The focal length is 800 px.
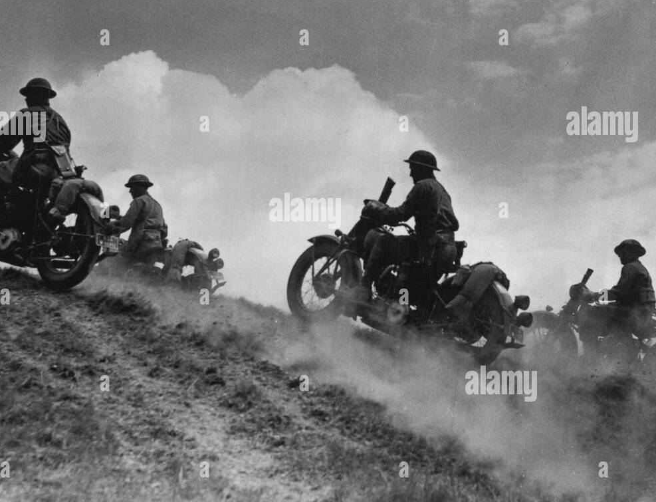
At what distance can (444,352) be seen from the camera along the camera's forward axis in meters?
11.4

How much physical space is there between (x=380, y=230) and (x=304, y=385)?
3.34m

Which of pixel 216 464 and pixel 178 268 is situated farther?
pixel 178 268

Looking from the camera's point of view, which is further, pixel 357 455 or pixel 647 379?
pixel 647 379

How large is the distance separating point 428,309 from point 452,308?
2.37 ft

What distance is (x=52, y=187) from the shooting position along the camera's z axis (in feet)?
39.3

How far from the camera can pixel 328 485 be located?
7.53m

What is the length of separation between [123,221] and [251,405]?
897 cm

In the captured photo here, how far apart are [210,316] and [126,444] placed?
13.5 feet

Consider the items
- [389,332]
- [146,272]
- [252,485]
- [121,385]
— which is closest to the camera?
[252,485]

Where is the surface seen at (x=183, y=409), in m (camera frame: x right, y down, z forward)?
(-1.58, 1.74, 8.74)

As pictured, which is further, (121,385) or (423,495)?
(121,385)

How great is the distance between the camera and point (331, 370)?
10374 millimetres

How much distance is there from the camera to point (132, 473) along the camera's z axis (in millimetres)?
7290

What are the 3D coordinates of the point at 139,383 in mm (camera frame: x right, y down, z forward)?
(-2198, 1548, 9247)

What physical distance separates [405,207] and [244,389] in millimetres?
4265

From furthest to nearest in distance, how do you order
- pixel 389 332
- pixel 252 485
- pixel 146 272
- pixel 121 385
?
pixel 146 272 → pixel 389 332 → pixel 121 385 → pixel 252 485

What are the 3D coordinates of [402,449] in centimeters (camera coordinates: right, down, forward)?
(80, 214, 866)

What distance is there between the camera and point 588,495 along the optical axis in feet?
29.3

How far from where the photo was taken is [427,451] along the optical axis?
876 centimetres

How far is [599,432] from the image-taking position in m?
10.8

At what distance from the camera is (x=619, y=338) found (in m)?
16.6

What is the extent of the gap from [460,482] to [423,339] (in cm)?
362
